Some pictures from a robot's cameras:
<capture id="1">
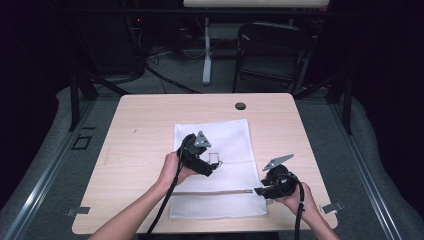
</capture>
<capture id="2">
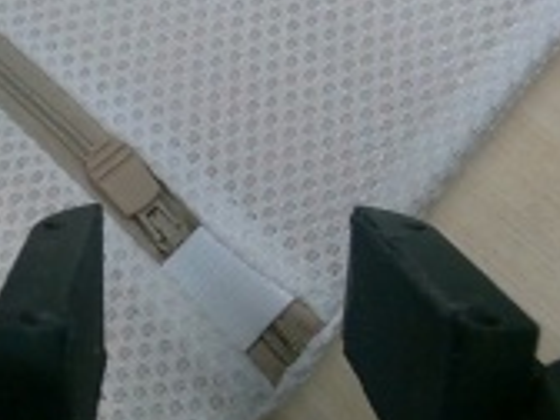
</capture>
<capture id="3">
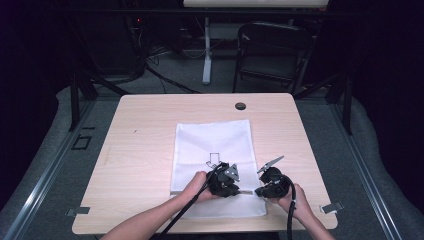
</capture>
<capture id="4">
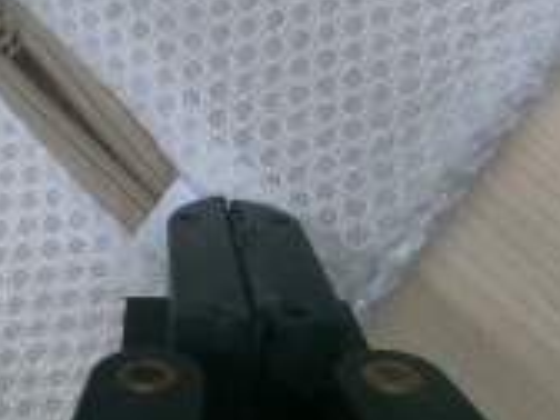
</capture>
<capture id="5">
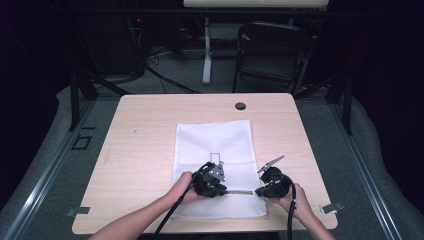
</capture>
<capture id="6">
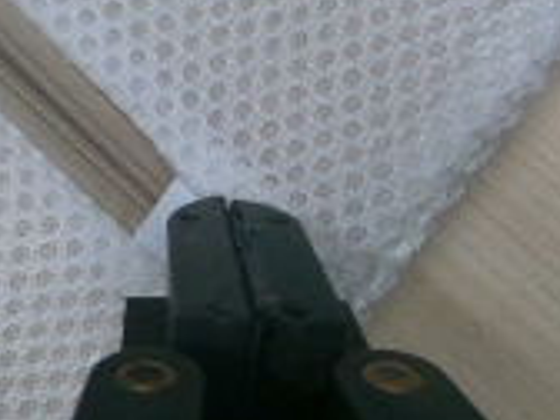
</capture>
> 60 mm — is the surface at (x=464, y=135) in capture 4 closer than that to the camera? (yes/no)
No
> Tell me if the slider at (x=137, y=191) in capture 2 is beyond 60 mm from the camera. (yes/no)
Yes
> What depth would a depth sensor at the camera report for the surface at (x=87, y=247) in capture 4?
~114 mm
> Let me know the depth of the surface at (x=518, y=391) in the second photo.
~74 mm
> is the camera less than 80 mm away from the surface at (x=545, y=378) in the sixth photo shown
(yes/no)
No
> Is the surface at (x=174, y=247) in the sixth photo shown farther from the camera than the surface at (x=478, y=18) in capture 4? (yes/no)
No
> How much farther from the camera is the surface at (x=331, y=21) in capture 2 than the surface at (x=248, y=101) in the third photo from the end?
50 mm
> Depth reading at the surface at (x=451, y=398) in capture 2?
~74 mm
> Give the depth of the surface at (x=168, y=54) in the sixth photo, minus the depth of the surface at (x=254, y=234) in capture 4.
30 mm
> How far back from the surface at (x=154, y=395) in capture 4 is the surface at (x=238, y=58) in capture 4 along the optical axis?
~53 mm
